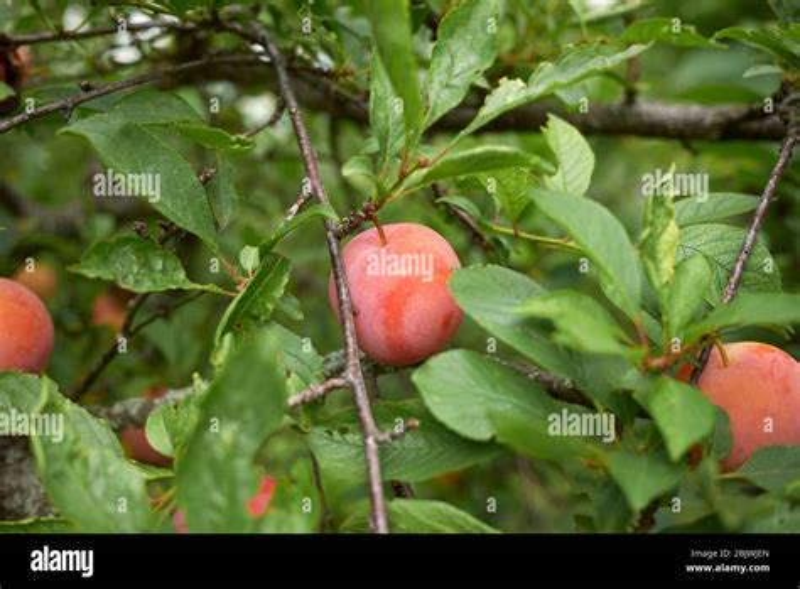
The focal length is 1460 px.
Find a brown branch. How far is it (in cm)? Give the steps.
Pixel: (588, 122)
Edge pixels: (299, 97), (785, 127)
Apparent size = √((785 - 299)² + (127 - 97)²) = 487 px
Physical size ≈ 22.4 cm
Distance from the camera = focal length × physical size / apparent size = 1460 × 22.4 / 487 = 67.2 cm
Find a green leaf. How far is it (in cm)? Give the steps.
Pixel: (232, 439)
Edge pixels: (201, 530), (265, 333)
Apparent size = √((265 - 201)² + (530 - 333)²) = 207 px
Physical size ≈ 5.3 cm
Distance from the camera = focal length × physical size / apparent size = 1460 × 5.3 / 207 = 37.4 cm
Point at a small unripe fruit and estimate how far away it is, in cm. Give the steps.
Pixel: (400, 292)
Edge pixels: (392, 225), (410, 363)
Apparent size = √((410 - 392)² + (363 - 225)²) = 139 px
Physical size ≈ 4.6 cm
Distance from the camera = focal length × physical size / apparent size = 1460 × 4.6 / 139 = 48.3 cm
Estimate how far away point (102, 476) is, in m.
0.397
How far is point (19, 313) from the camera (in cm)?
52.2
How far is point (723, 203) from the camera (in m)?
0.495
